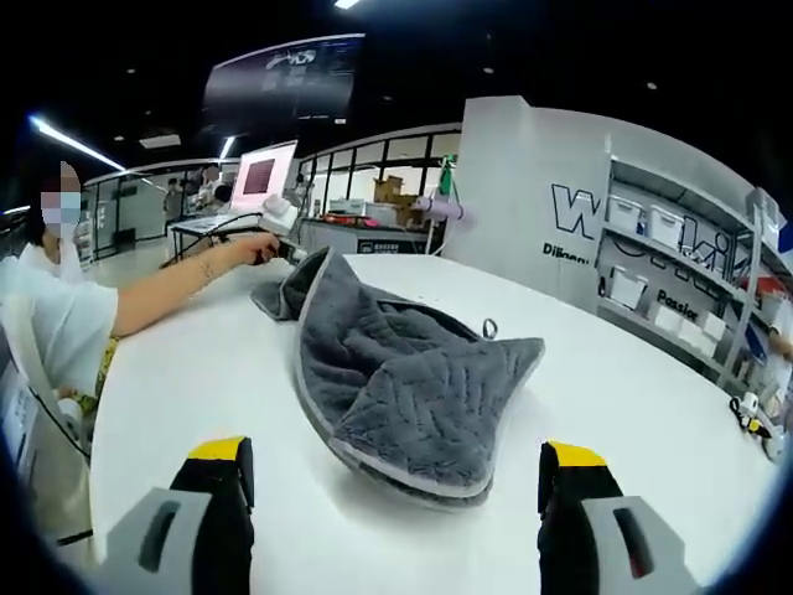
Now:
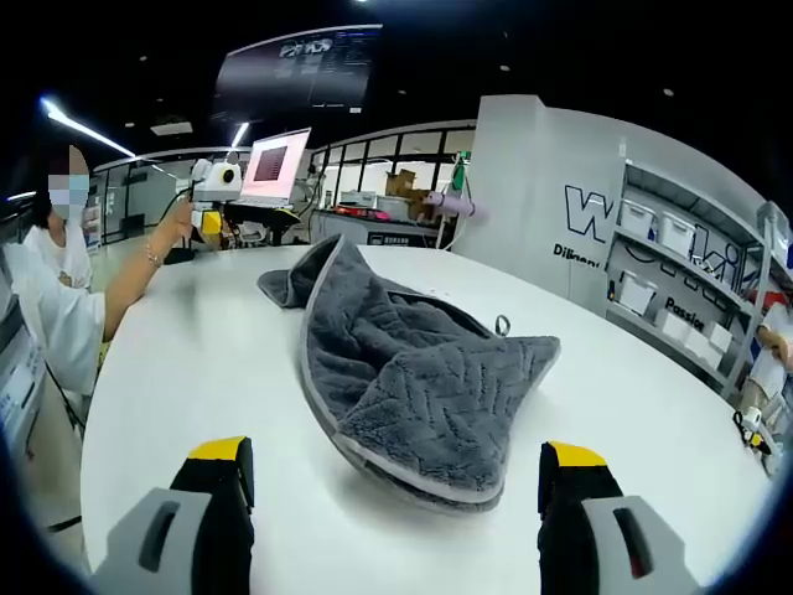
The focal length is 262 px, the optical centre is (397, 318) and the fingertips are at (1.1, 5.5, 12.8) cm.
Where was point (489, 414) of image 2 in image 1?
[475, 414]
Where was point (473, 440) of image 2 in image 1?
[459, 440]
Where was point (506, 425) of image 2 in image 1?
[492, 425]
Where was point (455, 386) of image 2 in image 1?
[440, 389]
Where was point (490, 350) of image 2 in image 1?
[473, 353]
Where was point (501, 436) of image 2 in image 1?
[487, 435]
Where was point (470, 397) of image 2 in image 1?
[455, 399]
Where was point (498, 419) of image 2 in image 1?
[484, 419]
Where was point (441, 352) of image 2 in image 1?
[426, 358]
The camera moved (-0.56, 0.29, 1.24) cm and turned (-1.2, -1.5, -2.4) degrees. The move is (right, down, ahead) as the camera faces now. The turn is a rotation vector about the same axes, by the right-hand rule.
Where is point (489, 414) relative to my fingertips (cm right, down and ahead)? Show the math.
Match in image 1: (475, 414)
Lens distortion: too large to triangulate
Depth ≈ 17.6 cm
Right of the camera ≈ 6.8 cm
Down from the camera ≈ 7.0 cm
From the fingertips = (right, down, depth) − fingertips = (6.8, 7.0, 17.6) − (1.1, 5.5, 12.8) = (5.7, 1.5, 4.8) cm
Would the fingertips close on that exact spot? no
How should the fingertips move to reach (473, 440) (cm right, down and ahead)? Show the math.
Match in image 1: (459, 440)
Lens distortion: too large to triangulate
Depth ≈ 14.3 cm
Right of the camera ≈ 4.7 cm
Down from the camera ≈ 7.4 cm
From the fingertips = (right, down, depth) − fingertips = (4.7, 7.4, 14.3) − (1.1, 5.5, 12.8) = (3.6, 1.9, 1.5) cm
Would the fingertips close on that exact spot? no
